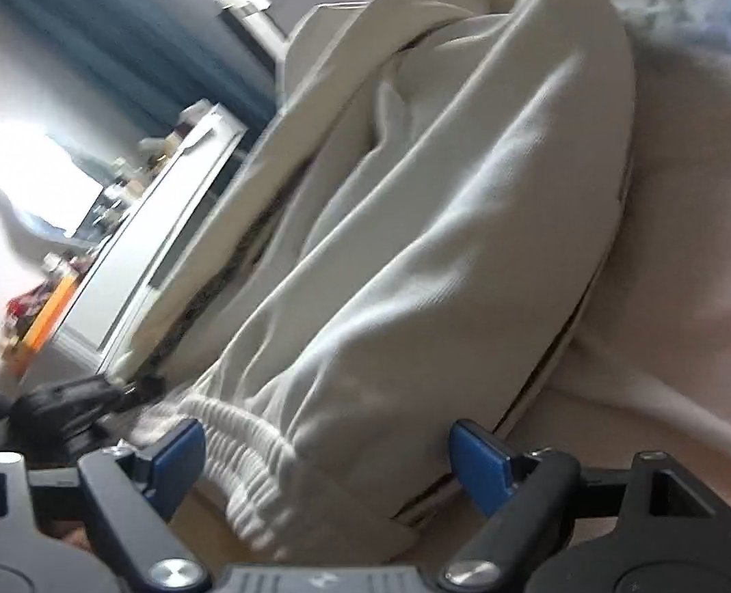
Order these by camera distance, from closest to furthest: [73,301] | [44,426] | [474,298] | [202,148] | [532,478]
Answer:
[532,478]
[474,298]
[44,426]
[73,301]
[202,148]

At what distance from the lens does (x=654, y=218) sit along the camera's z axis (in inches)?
7.56

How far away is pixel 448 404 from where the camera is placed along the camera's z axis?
0.156 meters

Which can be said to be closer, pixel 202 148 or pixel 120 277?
pixel 120 277

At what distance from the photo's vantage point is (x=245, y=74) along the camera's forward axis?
188.5 centimetres

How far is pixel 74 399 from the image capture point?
308 millimetres

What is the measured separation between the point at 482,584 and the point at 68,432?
1.089 ft

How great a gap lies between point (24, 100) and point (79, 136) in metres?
0.316

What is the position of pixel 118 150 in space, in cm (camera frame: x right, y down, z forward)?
(-104.7, -63.8, 194.7)

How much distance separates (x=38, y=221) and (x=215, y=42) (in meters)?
0.992

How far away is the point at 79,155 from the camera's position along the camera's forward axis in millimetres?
1778

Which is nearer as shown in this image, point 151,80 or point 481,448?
point 481,448

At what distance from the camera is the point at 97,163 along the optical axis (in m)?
1.816

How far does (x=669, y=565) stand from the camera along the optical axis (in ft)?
0.177

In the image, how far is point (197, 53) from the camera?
5.961ft

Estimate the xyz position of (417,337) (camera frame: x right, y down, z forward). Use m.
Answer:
(0.016, 0.012, 0.158)

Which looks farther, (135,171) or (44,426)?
(135,171)

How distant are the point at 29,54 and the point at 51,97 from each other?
11.10 inches

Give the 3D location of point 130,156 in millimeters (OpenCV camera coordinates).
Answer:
(-1000, -615, 1974)

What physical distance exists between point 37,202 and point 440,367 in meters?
1.972

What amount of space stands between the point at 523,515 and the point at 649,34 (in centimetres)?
33.3

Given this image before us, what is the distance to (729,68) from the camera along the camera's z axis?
0.660 ft

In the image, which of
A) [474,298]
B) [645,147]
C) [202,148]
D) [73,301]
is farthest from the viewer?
[202,148]
